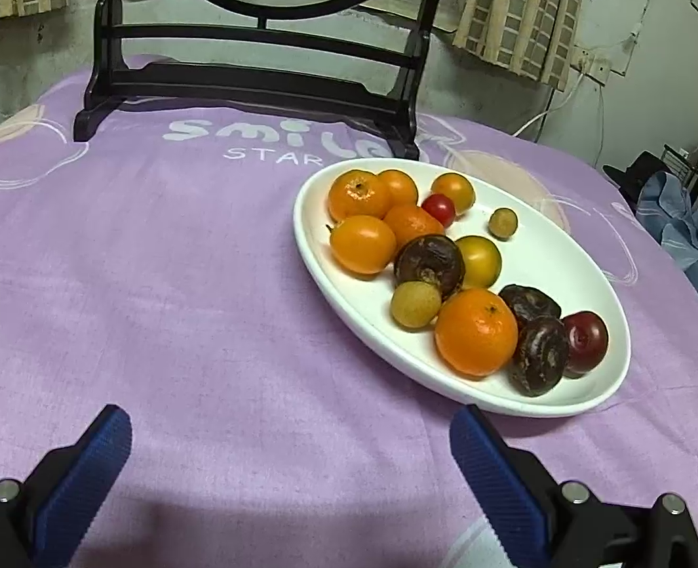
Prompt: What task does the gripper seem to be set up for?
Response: It looks ready to pick up fruit from the plate or put fruit on it, though it isn't holding anything yet.

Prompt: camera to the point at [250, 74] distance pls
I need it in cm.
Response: In camera coordinates, the point at [250, 74] has a depth of 38.6 centimeters.

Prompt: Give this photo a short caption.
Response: Mixed fruit on a white plate

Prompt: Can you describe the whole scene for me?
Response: A white oval dish holding orange, green, red and dark brown fruits sits on a purple printed cloth. Behind it is a black stand, with a pale wall and patterned curtains in the background. Two gripper fingers with blue pads reach in from the bottom of the view.

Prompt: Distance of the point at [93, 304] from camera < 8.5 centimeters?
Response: nope

